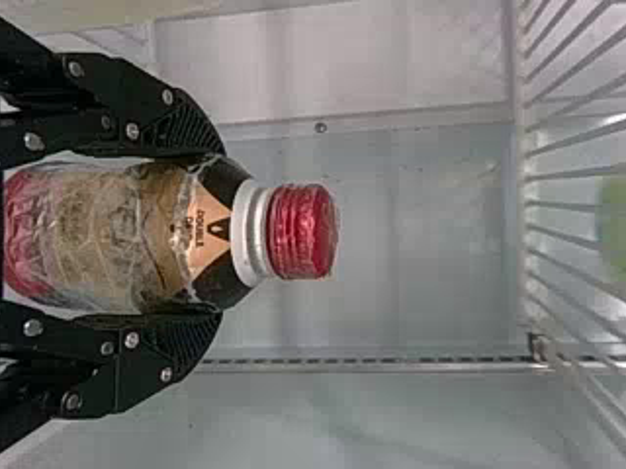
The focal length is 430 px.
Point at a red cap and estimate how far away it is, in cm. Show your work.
Position in the image: (302, 229)
Opposite edges: (302, 186), (302, 278)
Span in the image = 278 - 186 = 92 px
True span ~ 3.4 cm
Depth = focal length * true span / span in the image = 430 * 3.4 / 92 = 15.9 cm
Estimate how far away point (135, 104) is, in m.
0.132
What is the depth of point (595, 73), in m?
0.300
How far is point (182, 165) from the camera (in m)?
0.154
